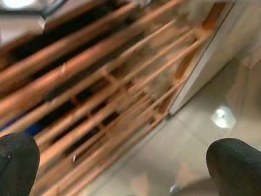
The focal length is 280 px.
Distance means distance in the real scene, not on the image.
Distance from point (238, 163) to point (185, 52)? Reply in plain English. 53.0 centimeters
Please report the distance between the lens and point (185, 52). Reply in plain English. Estimated at 59.7 centimeters.
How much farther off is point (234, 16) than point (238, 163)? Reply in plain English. Depth difference is 54.6 centimeters.
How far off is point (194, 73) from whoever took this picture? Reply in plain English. Looks like 78.9 centimeters.
